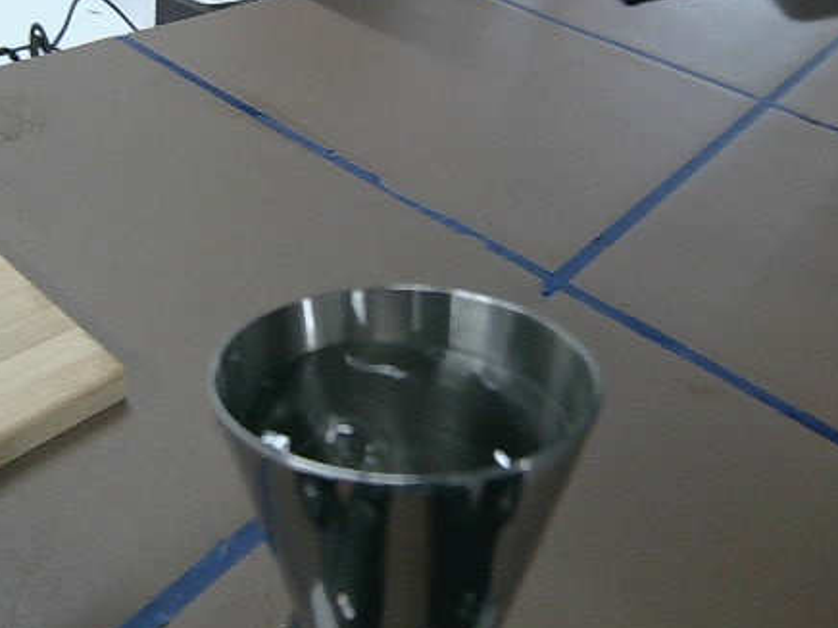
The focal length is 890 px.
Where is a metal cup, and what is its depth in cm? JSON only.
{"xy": [406, 423], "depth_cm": 13.5}
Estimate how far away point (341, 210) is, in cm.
54.6
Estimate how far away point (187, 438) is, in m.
0.38
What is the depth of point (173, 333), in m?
0.43
